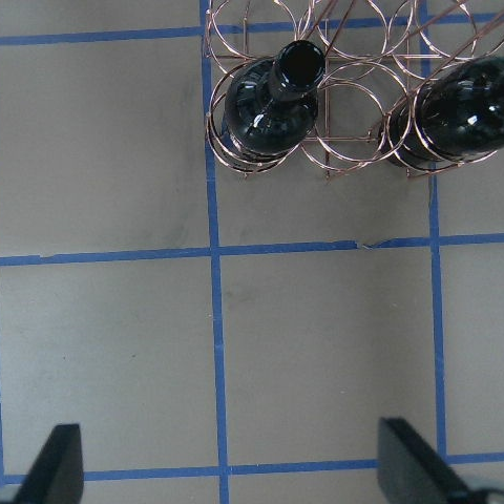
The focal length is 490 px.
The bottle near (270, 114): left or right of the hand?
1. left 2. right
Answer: 2
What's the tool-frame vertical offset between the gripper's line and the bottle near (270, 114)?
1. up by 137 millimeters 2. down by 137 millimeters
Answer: 1
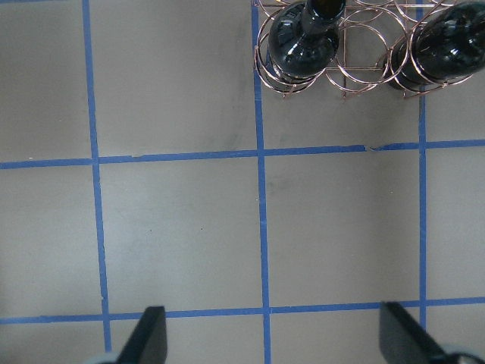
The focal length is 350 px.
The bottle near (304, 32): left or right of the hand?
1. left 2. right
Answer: 2
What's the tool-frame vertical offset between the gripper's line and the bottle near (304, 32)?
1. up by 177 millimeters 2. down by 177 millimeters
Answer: 1
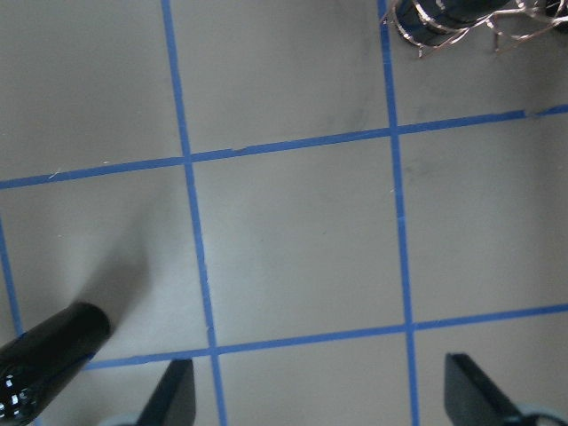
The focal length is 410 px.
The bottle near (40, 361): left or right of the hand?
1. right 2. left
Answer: 2
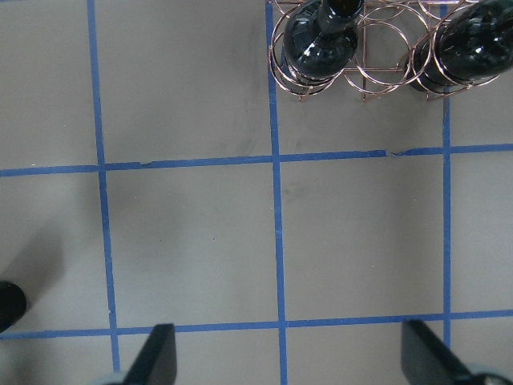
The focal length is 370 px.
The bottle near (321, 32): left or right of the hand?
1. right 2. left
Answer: 1
